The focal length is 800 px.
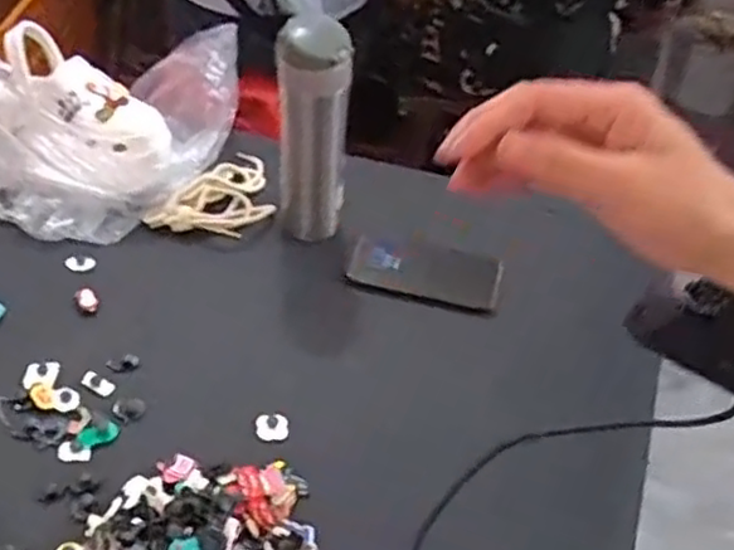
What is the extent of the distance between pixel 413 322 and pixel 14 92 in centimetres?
49.8

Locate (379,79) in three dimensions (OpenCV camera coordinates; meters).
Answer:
(0.017, -0.402, 1.724)

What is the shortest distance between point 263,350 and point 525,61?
1031 millimetres

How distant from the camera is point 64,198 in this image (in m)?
0.832

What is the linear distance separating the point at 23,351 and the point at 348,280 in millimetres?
326

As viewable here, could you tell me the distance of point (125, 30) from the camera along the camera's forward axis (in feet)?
6.549

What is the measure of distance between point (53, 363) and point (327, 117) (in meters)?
0.347

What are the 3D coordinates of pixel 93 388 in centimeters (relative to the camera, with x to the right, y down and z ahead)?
(-24.9, 10.3, 70.0)

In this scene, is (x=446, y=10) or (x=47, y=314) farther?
(x=446, y=10)

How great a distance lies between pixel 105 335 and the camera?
29.07 inches

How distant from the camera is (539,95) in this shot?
1.279ft

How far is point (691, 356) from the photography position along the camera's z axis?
442 millimetres

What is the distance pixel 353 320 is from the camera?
794 millimetres

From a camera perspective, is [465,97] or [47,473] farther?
[465,97]

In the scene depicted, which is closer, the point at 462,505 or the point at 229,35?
the point at 462,505

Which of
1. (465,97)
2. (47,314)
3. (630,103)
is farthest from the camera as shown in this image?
(465,97)

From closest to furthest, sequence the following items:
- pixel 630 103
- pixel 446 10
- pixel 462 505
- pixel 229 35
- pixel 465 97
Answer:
pixel 630 103 < pixel 462 505 < pixel 229 35 < pixel 446 10 < pixel 465 97

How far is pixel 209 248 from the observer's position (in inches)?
32.95

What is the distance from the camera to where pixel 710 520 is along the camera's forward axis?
165.4 centimetres

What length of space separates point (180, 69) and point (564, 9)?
850 millimetres

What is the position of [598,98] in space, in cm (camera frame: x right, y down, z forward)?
(10.1, -7.9, 39.2)

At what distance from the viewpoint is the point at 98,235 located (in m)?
0.837

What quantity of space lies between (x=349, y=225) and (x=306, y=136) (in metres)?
0.115
